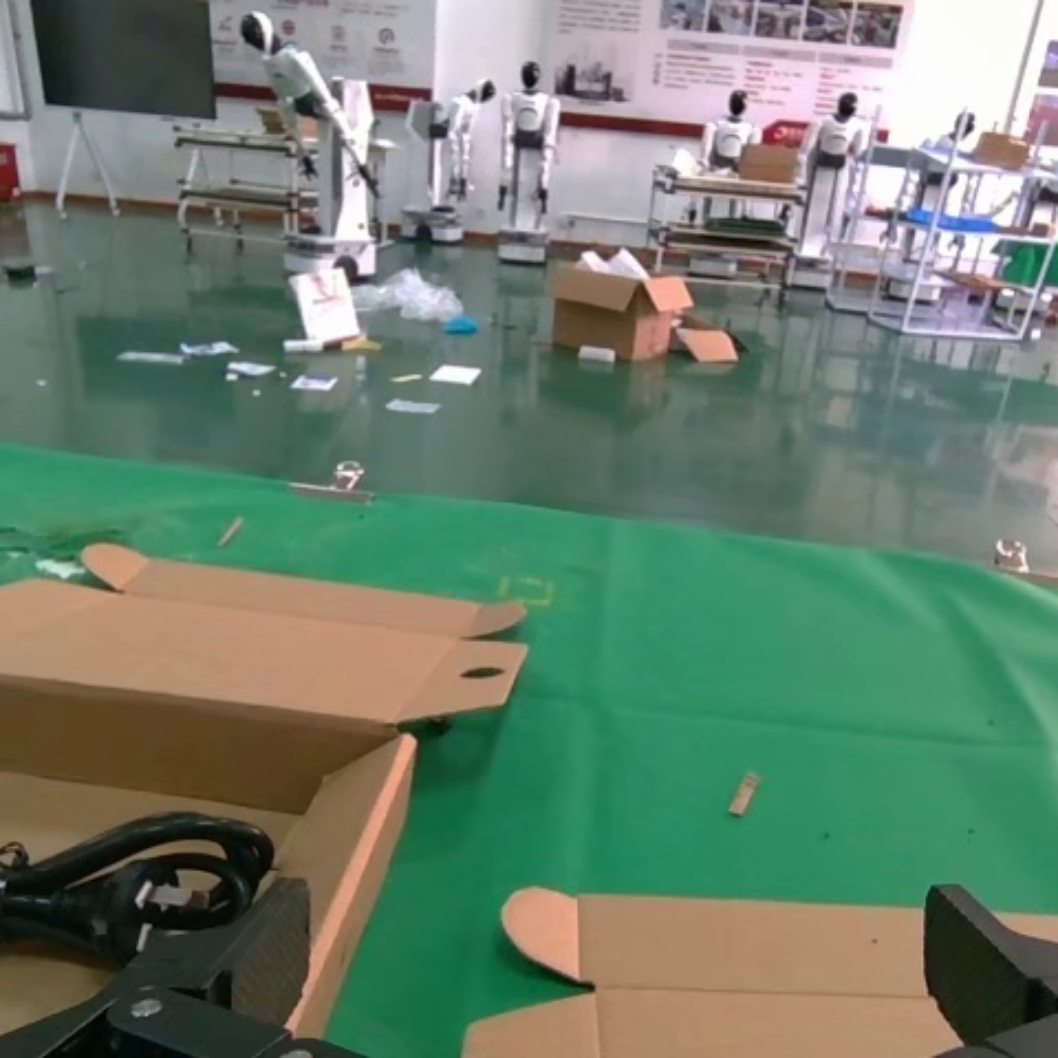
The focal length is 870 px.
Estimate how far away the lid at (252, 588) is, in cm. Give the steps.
True span ~ 28.9 cm
Edges: (85, 564), (512, 626)
Apparent span = sqrt((512 - 85)**2 + (626 - 564)**2) = 431 px
Depth = focal length * true span / apparent span = 870 * 28.9 / 431 = 58.3 cm
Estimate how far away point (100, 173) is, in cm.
591.8
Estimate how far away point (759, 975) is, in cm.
34.1
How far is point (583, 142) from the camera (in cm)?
566.7
